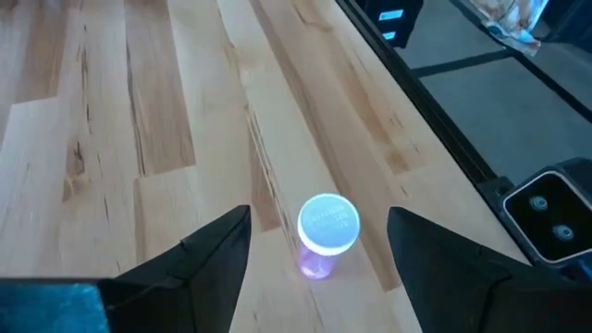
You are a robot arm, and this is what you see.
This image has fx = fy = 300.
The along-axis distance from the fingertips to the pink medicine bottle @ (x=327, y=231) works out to 1.4 cm.
